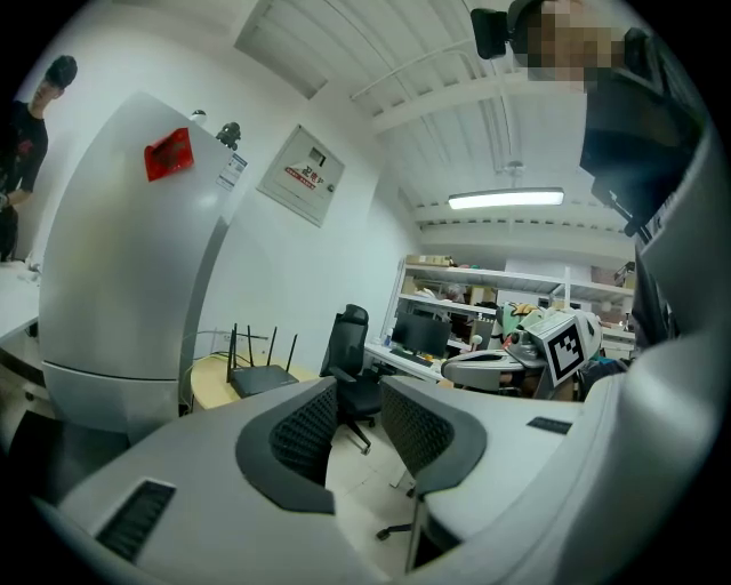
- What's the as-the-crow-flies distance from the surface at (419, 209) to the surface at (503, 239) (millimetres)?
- Around 1491 millimetres.
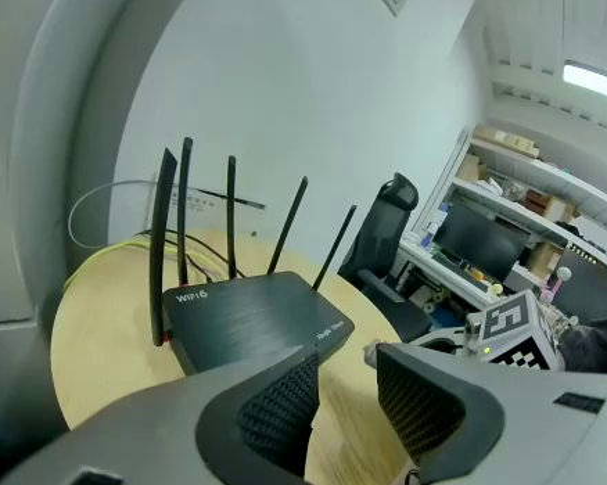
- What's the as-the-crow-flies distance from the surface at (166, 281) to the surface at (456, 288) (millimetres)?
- Around 1423 millimetres.
